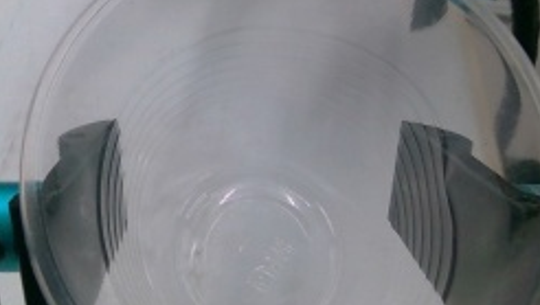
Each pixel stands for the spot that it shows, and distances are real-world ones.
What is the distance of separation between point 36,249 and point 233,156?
7.1 centimetres

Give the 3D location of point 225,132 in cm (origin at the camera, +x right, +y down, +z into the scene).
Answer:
(-1.3, -0.6, 13.9)

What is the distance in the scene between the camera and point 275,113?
139 mm

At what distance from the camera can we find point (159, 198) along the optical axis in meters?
0.130

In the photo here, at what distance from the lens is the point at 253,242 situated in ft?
0.429

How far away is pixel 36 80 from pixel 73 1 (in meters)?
0.078

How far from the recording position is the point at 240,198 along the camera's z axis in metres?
0.138

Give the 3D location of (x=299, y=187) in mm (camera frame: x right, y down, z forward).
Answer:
(8, 10, 139)

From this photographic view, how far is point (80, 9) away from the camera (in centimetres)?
33.0

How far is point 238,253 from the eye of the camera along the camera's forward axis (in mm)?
128

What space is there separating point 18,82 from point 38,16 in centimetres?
6.3

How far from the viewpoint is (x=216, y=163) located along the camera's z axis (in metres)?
0.139

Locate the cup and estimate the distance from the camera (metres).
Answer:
(277,249), 0.130 metres

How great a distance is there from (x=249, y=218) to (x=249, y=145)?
0.070 feet

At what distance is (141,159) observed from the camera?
0.426 feet
